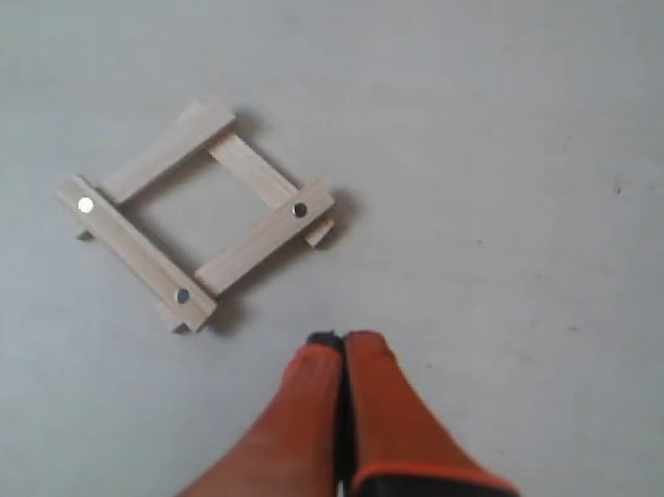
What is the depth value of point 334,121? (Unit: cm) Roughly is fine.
36

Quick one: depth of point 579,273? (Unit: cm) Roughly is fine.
33

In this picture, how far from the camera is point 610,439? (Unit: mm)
305

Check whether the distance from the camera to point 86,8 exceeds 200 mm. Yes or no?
Yes

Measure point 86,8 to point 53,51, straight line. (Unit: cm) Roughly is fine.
3

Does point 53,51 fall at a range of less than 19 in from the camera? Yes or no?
Yes

